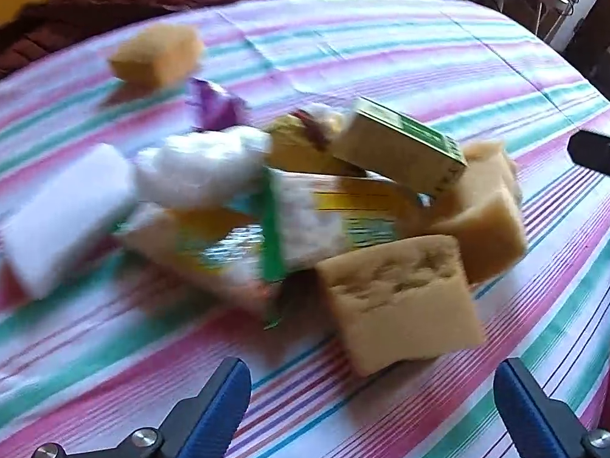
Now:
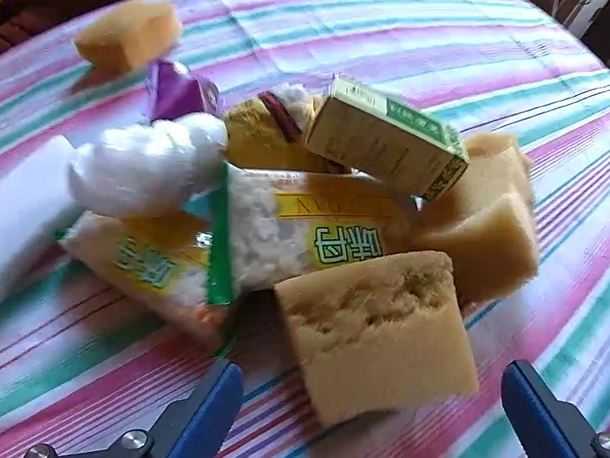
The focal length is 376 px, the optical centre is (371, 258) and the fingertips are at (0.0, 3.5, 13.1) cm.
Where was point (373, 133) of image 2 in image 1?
[389, 143]
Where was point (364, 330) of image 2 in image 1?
[393, 295]
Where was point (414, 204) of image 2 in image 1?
[421, 201]
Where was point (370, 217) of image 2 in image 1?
[388, 211]
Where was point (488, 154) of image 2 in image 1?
[481, 159]
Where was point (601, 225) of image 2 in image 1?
[583, 219]
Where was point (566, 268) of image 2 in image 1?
[553, 255]
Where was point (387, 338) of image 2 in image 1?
[412, 301]
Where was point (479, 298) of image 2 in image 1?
[479, 279]
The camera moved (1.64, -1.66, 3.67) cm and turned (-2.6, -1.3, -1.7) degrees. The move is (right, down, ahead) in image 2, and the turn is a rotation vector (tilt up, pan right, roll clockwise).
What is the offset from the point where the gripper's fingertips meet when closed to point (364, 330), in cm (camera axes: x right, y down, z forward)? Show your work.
Match in image 1: (393, 295)
Lens distortion: small
With the camera's turn undone = (393, 295) rotated by (2.6, 1.3, 1.7) degrees = (401, 279)
Parallax in y = 279 - 330 = -51 px
Pixels from centre = 279 - 258 = 21 px
Depth = (focal length * move down - pixels from centre * move ahead) / parallax = (376 * (-1.66) - 21 * 3.67) / (-51) = (-624.16 - 77.07) / (-51) = -701.23 / (-51) = 13.7 cm
Right of the camera = (x - centre x) * depth / focal length = (364 - 371) * 13.7 / 376 = -0.3 cm
Down from the camera = (y - centre y) * depth / focal length = (330 - 258) * 13.7 / 376 = 2.6 cm
Offset = (right, down, depth) - fingertips = (-0.3, 2.6, 13.7) - (0.0, 3.5, 13.1) = (-0.3, -0.9, 0.6) cm
Between the fingers? maybe
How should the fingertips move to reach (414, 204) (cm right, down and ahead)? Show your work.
Match in image 1: (421, 201)
Lens distortion: small
With the camera's turn undone = (421, 201) rotated by (2.6, 1.3, 1.7) degrees = (432, 185)
Parallax in y = 185 - 204 = -19 px
Pixels from centre = 185 - 258 = -73 px
Depth = (focal length * move down - pixels from centre * move ahead) / parallax = (376 * (-1.66) - (-73) * 3.67) / (-19) = (-624.16 - (-267.91)) / (-19) = -356.25 / (-19) = 18.8 cm
Right of the camera = (x - centre x) * depth / focal length = (414 - 371) * 18.8 / 376 = 2.1 cm
Down from the camera = (y - centre y) * depth / focal length = (204 - 258) * 18.8 / 376 = -2.7 cm
Offset = (right, down, depth) - fingertips = (2.1, -2.7, 18.8) - (0.0, 3.5, 13.1) = (2.1, -6.2, 5.7) cm
Between the fingers? no
